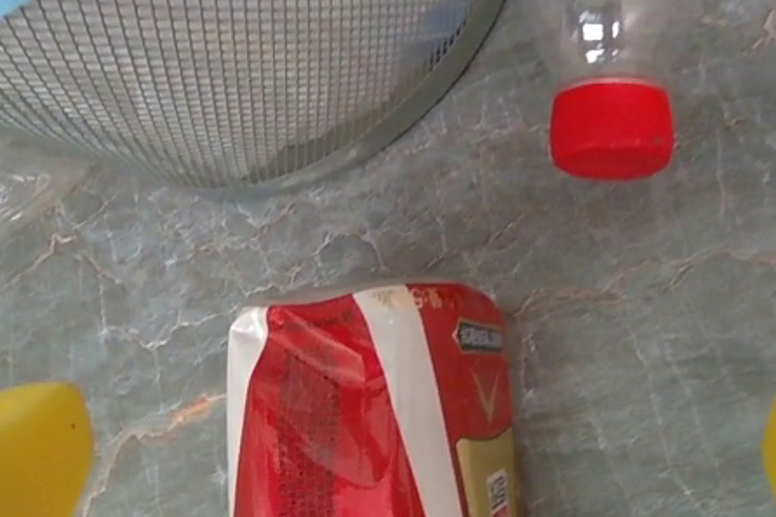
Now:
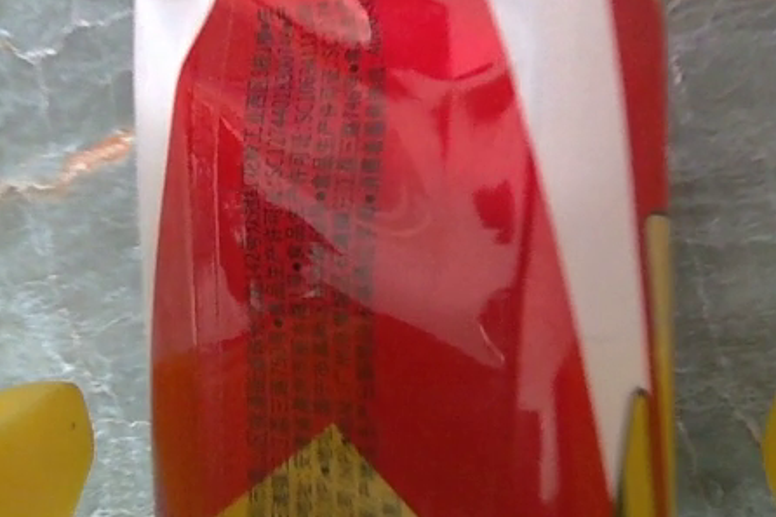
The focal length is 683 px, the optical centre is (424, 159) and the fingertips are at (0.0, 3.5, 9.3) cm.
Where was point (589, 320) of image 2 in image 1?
[427, 497]
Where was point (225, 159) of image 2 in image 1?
[269, 422]
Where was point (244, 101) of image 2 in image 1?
[278, 394]
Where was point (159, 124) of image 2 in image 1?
[240, 404]
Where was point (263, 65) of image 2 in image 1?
[287, 376]
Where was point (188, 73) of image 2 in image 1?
[253, 380]
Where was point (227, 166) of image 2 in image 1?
[270, 425]
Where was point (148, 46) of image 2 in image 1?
[234, 365]
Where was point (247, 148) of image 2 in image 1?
[279, 416]
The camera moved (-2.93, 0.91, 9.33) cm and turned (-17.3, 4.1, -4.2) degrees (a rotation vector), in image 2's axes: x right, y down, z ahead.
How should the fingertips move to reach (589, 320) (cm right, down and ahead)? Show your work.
Match in image 1: (427, 497)
Lens distortion: small
With the camera's turn undone = (427, 497) rotated by (17.3, -4.1, 4.2) degrees = (364, 266)
Shift in x = 364 − 589 = -225 px
Pixels from centre = 364 − 424 = -60 px
Depth = (focal length × move right − pixels from centre × move ahead) / shift = (683 × (-2.93) − (-60) × 9.33) / (-225) = (-2001.19 − (-559.8)) / (-225) = -1441.39 / (-225) = 6.4 cm
Right of the camera = (x − centre x) × depth / focal length = (589 − 424) × 6.4 / 683 = 1.5 cm
Down from the camera = (y − centre y) × depth / focal length = (320 − 159) × 6.4 / 683 = 1.5 cm
Offset = (right, down, depth) − fingertips = (1.5, 1.5, 6.4) − (0.0, 3.5, 9.3) = (1.5, -2.0, -2.9) cm
Would the fingertips close on that exact spot? no
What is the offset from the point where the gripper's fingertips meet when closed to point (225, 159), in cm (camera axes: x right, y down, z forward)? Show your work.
Match in image 1: (269, 422)
Lens distortion: small, but the parallax is too slight for a reliable depth
Depth by eye ≈ 7.5 cm
Right of the camera = (x − centre x) × depth / focal length = (225 − 424) × 7.5 / 683 = -2.2 cm
Down from the camera = (y − centre y) × depth / focal length = (159 − 159) × 7.5 / 683 = 0.0 cm
Offset = (right, down, depth) − fingertips = (-2.2, 0.0, 7.5) − (0.0, 3.5, 9.3) = (-2.2, -3.5, -1.8) cm
Would the fingertips close on that exact spot? no
